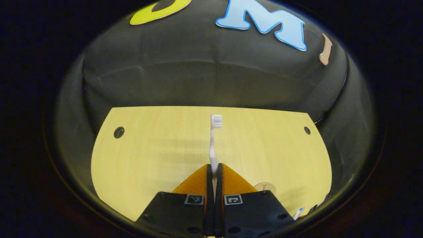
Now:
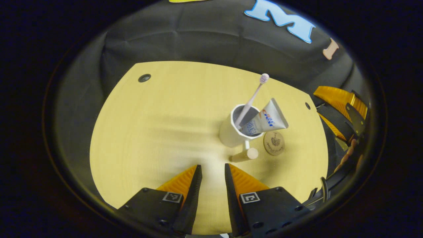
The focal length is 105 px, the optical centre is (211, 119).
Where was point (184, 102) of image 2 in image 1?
[154, 169]
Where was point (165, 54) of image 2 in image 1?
[137, 97]
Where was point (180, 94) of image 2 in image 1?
[149, 158]
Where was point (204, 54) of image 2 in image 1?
[177, 93]
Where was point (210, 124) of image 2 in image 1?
hidden
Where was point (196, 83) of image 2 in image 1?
[166, 140]
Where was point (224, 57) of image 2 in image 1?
[201, 94]
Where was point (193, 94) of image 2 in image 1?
[162, 158]
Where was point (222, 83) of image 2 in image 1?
[196, 135]
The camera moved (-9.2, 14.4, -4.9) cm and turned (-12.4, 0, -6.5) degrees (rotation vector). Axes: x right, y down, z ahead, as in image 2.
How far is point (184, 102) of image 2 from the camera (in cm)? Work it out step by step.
Match in image 1: (154, 169)
Lens distortion: too large to triangulate
Estimated depth ≈ 30.8 cm
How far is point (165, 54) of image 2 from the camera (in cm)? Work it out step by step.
Match in image 1: (137, 97)
Lens distortion: too large to triangulate
Estimated depth ≈ 41.5 cm
